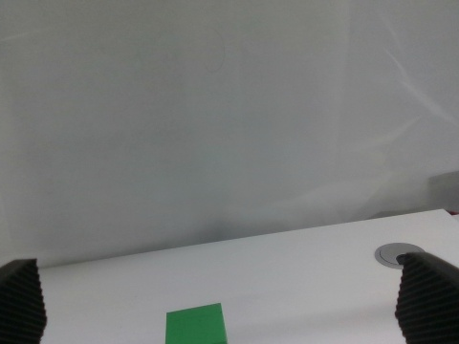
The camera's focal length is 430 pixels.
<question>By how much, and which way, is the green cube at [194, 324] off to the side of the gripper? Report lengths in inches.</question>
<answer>Left by 0.6 in.</answer>
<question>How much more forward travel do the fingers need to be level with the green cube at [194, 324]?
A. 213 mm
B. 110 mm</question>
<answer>A</answer>
